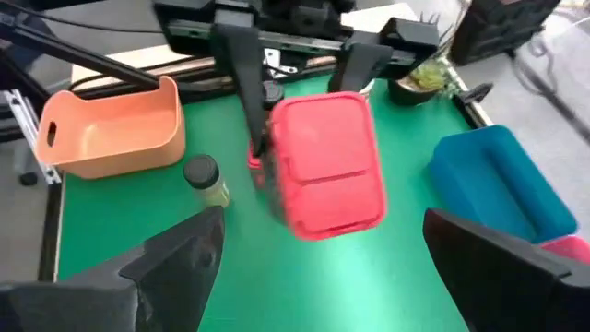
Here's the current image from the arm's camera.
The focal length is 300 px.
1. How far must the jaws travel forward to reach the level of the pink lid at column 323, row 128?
Around 38 mm.
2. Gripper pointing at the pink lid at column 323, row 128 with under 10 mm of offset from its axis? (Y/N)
N.
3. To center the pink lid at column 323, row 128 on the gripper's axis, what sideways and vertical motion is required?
Right: 1 mm, up: 24 mm.
